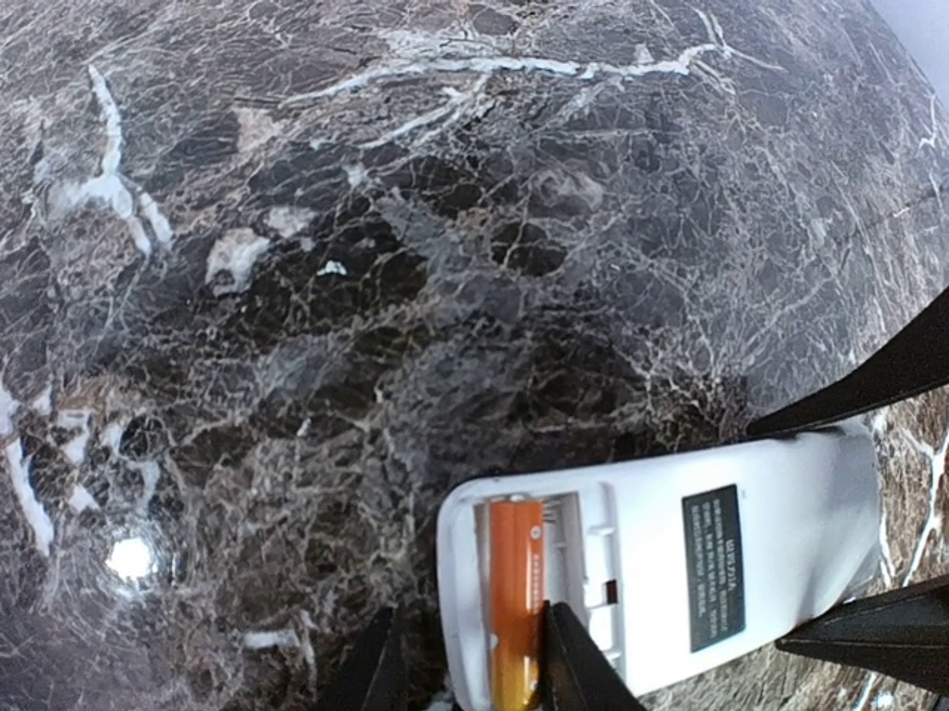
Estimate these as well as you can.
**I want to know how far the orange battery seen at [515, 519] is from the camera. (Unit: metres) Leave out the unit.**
0.088

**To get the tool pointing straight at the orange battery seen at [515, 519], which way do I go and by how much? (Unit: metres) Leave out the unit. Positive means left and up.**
-0.007, 0.024

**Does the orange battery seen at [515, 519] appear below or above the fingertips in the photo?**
above

